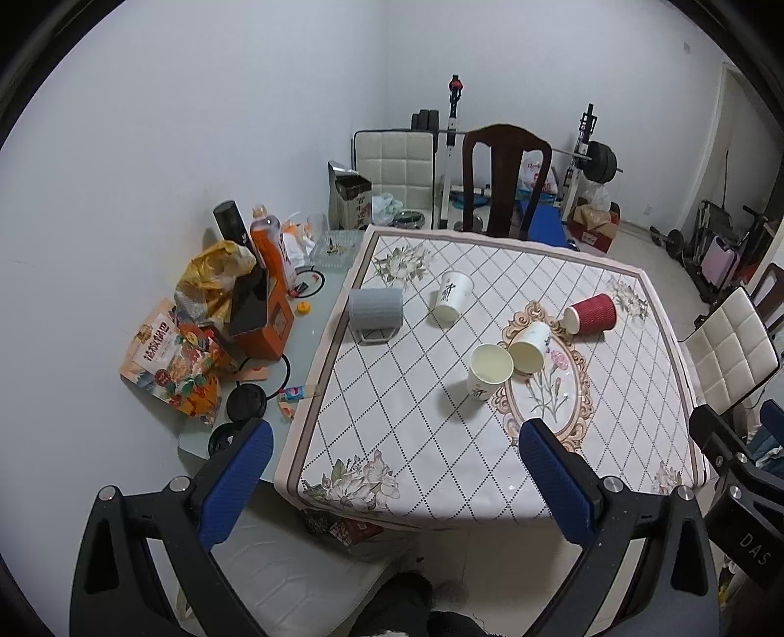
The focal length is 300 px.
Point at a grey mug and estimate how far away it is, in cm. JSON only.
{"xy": [376, 309], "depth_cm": 55.4}
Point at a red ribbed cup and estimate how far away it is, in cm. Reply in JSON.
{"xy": [591, 313], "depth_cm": 53.9}
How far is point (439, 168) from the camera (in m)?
2.149
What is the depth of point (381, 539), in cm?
60.1
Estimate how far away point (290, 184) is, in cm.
83.8
